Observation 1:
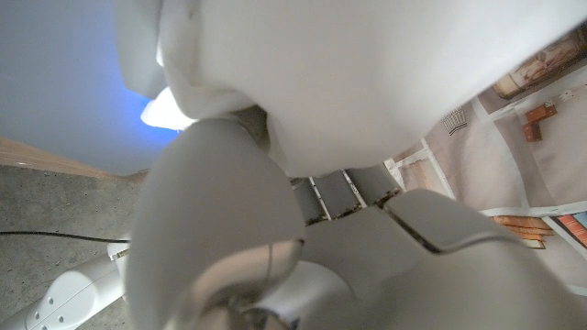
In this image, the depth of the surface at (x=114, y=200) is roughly 60.7 cm.
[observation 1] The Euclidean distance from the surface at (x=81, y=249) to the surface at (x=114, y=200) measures 13.8 cm.
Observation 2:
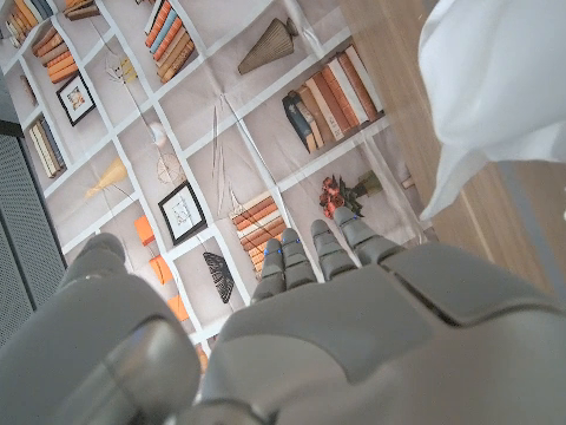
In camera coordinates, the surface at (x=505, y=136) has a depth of 9.8 cm.
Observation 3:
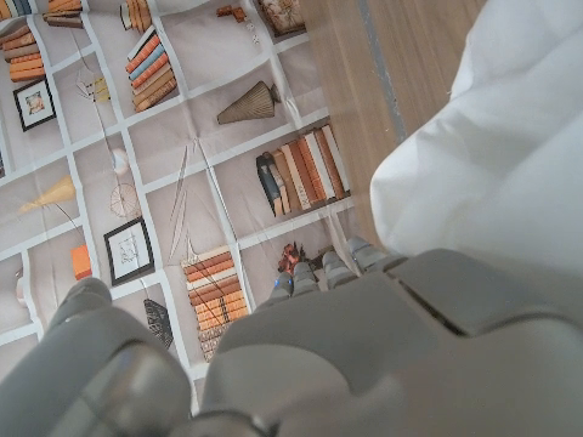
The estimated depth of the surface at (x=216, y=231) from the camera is 51.7 cm.
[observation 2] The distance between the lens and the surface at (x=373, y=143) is 49.6 cm.
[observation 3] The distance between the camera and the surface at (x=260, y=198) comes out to 52.2 cm.
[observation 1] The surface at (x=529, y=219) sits 43.2 cm from the camera.
